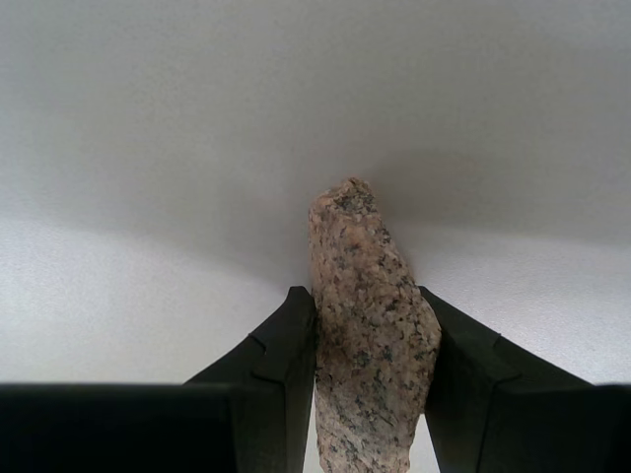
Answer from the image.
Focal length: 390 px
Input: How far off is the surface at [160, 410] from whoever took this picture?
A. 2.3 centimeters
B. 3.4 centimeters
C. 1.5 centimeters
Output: B. 3.4 centimeters
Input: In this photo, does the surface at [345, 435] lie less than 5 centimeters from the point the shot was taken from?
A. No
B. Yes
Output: A. No
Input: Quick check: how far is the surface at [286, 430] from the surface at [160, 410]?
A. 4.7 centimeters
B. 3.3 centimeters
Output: B. 3.3 centimeters
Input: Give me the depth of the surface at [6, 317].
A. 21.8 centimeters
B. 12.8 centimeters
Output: B. 12.8 centimeters
